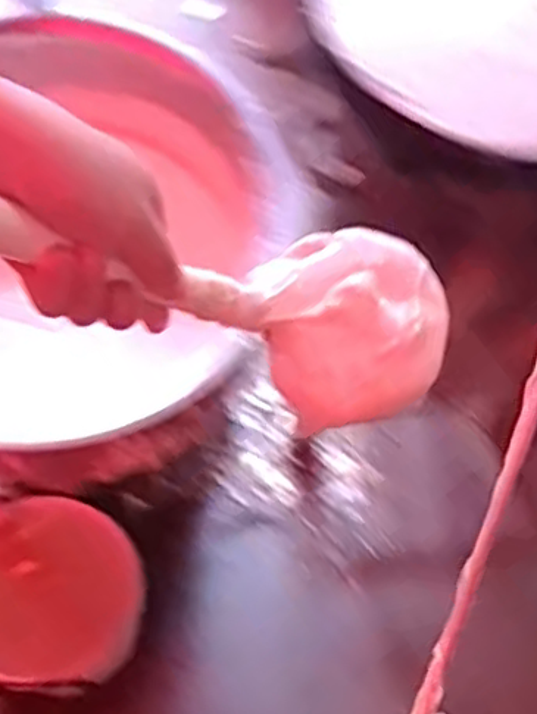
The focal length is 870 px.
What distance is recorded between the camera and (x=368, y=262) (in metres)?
0.484

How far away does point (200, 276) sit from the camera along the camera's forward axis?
15.81 inches

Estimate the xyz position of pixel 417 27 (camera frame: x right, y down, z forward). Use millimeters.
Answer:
(142, -320, 881)

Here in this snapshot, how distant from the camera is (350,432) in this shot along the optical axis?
1539mm

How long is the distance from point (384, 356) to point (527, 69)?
50.3 cm

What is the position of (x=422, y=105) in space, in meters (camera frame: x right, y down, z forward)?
(0.142, -0.233, 0.840)

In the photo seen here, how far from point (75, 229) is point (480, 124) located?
0.608 metres

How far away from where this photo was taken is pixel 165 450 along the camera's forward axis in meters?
0.952

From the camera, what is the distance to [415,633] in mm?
1468

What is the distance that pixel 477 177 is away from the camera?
87.2 cm

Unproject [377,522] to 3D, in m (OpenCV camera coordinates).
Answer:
(0.188, 0.292, 1.513)

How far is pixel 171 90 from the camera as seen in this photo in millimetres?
1110

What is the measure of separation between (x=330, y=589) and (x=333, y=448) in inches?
9.75

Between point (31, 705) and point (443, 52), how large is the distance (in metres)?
1.115

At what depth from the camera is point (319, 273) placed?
477mm

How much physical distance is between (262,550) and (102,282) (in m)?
1.246

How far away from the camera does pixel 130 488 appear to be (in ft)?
4.359
